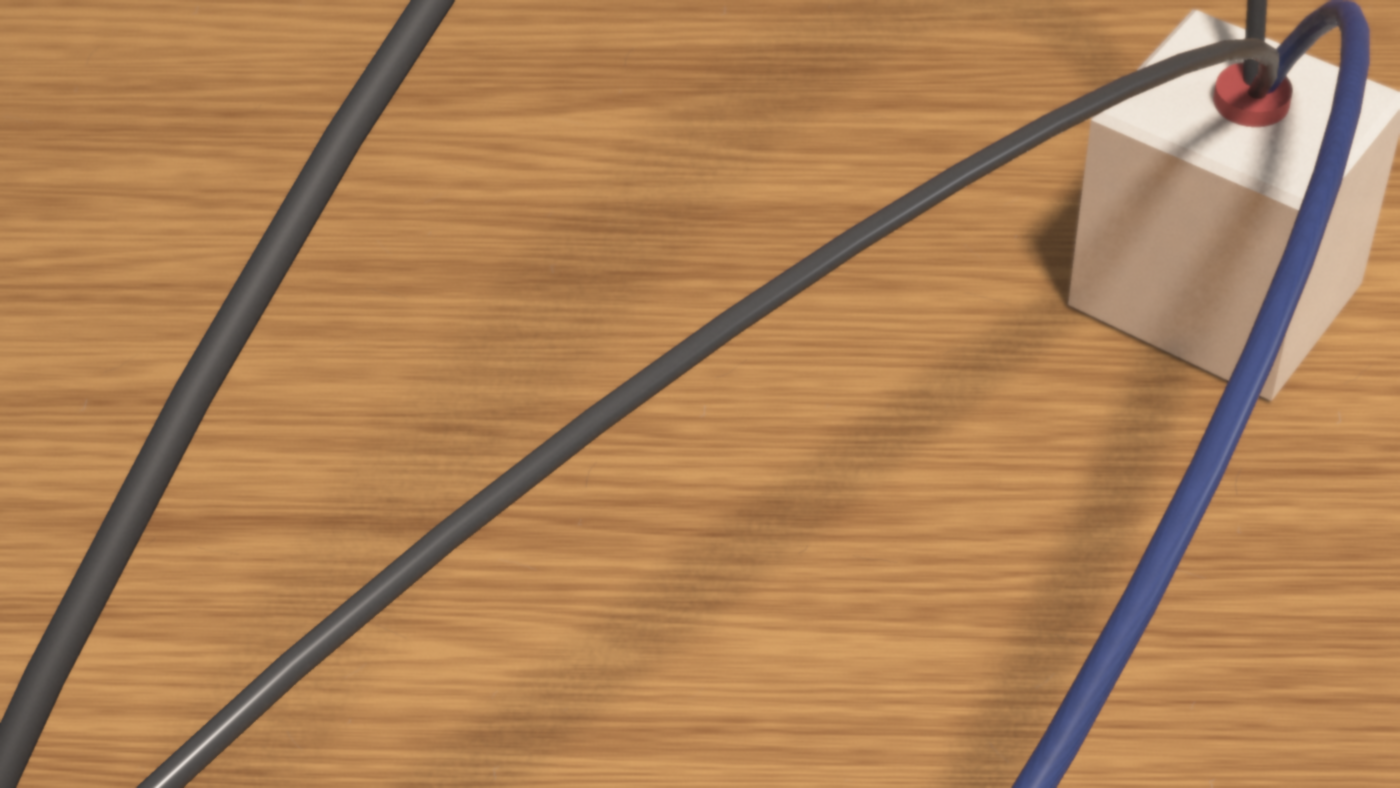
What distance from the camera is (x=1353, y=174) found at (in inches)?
22.57

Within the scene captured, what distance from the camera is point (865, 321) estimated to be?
2.075ft

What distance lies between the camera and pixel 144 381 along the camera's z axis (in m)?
0.626

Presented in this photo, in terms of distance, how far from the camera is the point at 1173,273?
59.9cm

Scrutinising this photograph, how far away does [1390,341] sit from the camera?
2.041 ft

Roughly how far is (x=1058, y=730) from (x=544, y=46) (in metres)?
0.387

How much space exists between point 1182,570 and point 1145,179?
0.096 metres

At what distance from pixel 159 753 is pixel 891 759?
0.168 metres

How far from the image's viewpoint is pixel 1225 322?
599 mm

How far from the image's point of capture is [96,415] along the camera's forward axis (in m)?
0.618

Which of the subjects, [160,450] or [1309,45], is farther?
[1309,45]

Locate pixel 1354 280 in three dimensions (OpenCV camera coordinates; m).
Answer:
(0.172, -0.030, 0.625)

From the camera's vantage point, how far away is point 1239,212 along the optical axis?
572 millimetres

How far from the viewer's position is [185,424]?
286mm

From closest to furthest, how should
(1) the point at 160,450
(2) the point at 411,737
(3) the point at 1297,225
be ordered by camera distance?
(1) the point at 160,450 < (3) the point at 1297,225 < (2) the point at 411,737

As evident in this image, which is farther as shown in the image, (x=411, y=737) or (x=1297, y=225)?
(x=411, y=737)

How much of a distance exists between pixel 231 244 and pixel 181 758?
13.59 inches

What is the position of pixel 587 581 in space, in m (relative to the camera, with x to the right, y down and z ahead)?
(-0.027, 0.046, 0.577)

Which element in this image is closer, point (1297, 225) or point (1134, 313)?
point (1297, 225)

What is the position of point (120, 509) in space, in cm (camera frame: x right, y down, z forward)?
(-6.9, 1.4, 28.3)

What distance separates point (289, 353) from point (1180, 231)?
23.4cm

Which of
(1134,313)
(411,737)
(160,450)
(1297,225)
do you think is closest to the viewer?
(160,450)

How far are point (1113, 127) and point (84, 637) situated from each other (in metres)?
0.359
